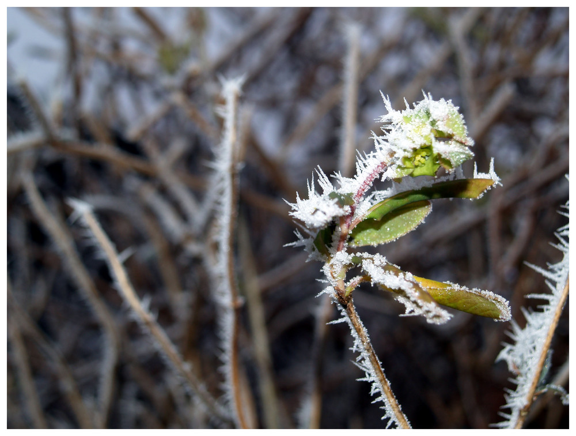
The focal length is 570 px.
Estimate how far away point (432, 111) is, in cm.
10.8
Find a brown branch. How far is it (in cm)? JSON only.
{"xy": [543, 356], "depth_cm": 12.7}
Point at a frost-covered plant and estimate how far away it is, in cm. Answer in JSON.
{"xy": [393, 221], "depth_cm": 11.6}
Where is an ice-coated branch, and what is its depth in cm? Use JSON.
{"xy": [226, 250], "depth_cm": 16.9}
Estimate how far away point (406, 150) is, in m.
0.11
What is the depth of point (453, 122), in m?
0.11
